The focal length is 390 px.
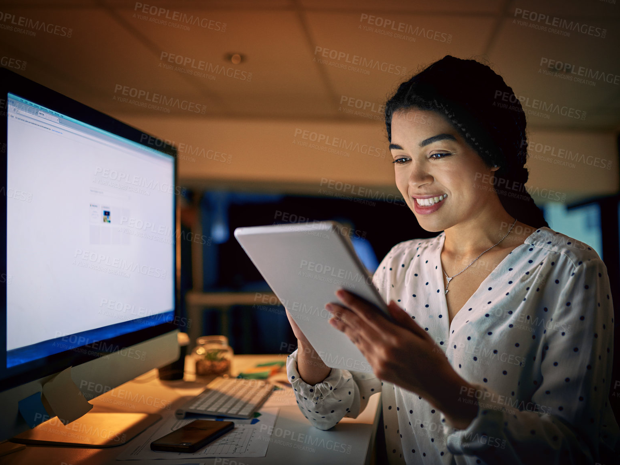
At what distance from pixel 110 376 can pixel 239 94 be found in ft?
8.90

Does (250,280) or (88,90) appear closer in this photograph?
(88,90)

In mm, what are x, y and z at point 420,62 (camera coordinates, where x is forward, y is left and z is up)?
(2470, -713, 1093)

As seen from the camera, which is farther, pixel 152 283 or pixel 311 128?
pixel 311 128

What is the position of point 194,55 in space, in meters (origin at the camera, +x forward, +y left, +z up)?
(2.52, 0.74, 1.14)

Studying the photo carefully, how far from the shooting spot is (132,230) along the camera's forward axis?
3.35 ft

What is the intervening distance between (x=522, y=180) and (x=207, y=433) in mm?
1048

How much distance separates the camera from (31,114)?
71 centimetres

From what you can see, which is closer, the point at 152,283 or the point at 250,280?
the point at 152,283

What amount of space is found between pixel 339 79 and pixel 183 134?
177 centimetres

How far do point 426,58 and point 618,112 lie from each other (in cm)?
198

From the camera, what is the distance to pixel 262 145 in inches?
148

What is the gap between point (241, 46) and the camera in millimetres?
2372

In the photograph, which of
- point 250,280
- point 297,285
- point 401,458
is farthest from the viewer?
point 250,280

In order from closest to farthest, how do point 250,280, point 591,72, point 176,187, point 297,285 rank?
1. point 297,285
2. point 176,187
3. point 591,72
4. point 250,280

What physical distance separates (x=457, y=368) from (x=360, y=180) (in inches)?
115

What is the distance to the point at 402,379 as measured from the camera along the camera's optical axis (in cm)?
65

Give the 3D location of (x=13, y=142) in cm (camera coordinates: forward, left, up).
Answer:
(67, 50, 15)

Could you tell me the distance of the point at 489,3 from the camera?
1.86 meters

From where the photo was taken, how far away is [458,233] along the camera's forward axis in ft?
3.66

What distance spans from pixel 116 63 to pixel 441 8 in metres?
2.08

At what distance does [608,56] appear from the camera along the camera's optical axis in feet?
7.73

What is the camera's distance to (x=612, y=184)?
366 cm
